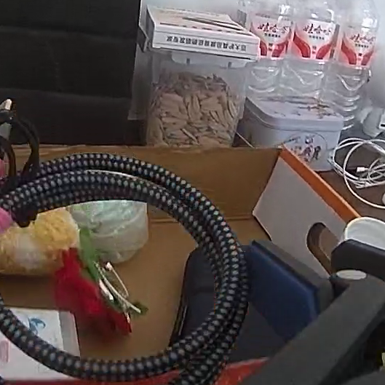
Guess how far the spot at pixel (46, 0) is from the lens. I'd say 0.477 m.
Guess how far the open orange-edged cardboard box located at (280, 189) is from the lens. I'd say 0.455 m.
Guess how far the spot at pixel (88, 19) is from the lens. I'd say 0.493 m.
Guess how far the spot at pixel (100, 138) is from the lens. I'd say 0.553 m.
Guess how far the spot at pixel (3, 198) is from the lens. I'd say 0.151 m.
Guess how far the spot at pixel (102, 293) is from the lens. I'd say 0.309 m.
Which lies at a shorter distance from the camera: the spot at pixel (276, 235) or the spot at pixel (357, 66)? The spot at pixel (276, 235), by the look of it.
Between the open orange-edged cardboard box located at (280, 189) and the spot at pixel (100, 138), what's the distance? About 0.203 m.
